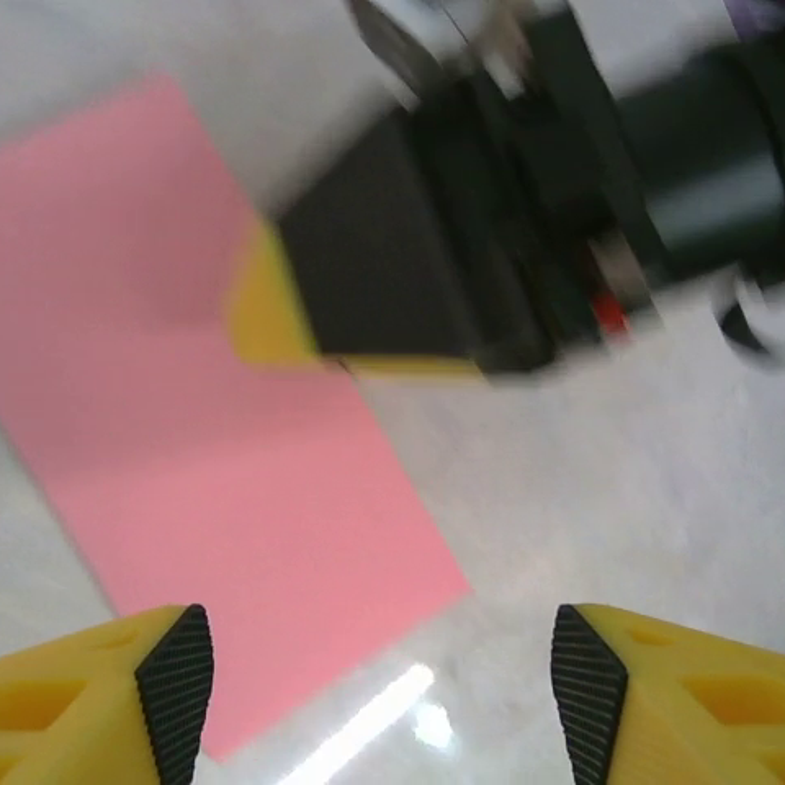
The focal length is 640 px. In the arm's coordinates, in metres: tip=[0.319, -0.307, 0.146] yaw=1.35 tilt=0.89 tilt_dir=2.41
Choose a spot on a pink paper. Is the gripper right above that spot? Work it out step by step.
Pink paper: pixel (69, 257)
Where the gripper would land: (164, 611)
Gap right in the image ≈ -0.040 m
Gap up in the image ≈ 0.110 m
Image right, in the arm's axes = (cos(yaw), sin(yaw)) = (cos(1.35), sin(1.35)) = (0.219, 0.976)
Image up, in the arm's axes = (-sin(yaw), cos(yaw)) = (-0.976, 0.219)
Move = gap right × image right + gap up × image up = -0.040 × (0.219, 0.976) + 0.110 × (-0.976, 0.219) = (-0.116, -0.015) m
New position = tip + move = (0.319, -0.307) + (-0.116, -0.015) = (0.203, -0.322) m
Length of the move = √((-0.116)² + (-0.015)²) = 0.117 m
Lined up (within 0.02 m)? 0.117 ≥ 0.02, so no
